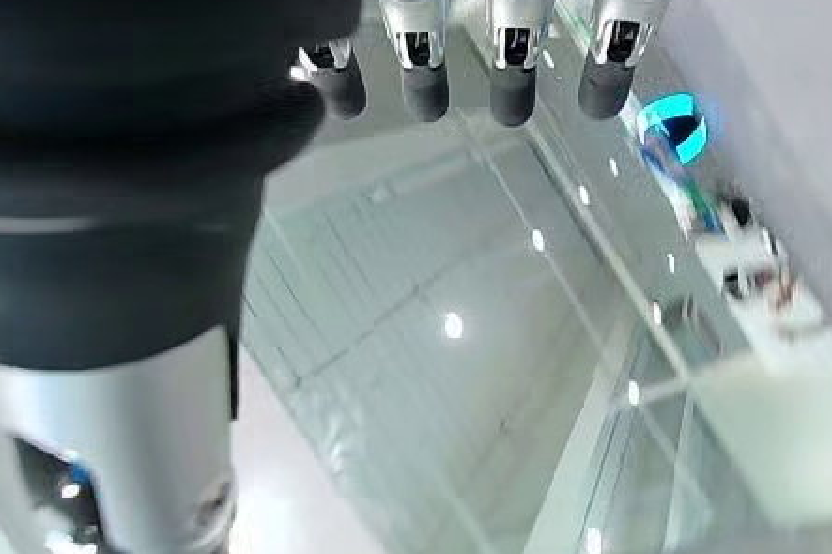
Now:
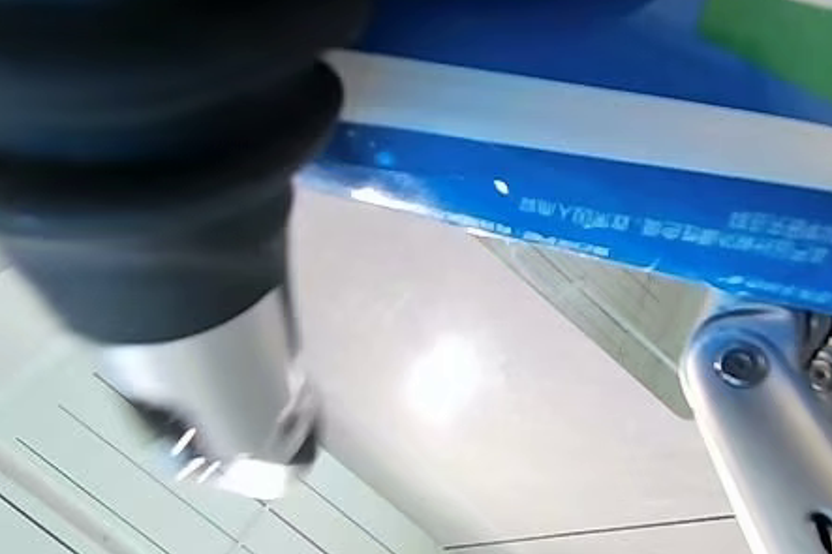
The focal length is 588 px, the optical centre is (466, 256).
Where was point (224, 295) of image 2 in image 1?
on the gripper
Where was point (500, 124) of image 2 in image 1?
out of view
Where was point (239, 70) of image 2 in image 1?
on the gripper
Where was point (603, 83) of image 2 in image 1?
out of view
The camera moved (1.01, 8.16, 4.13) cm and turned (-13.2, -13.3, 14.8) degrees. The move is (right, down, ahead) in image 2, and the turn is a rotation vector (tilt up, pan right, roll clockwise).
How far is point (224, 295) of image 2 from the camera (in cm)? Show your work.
In image 1: it moves with the camera, so can't triangulate
Depth by eye ≈ 8.6 cm
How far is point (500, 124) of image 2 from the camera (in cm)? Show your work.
In image 1: out of view, so can't triangulate
Depth by eye ≈ 8.3 cm
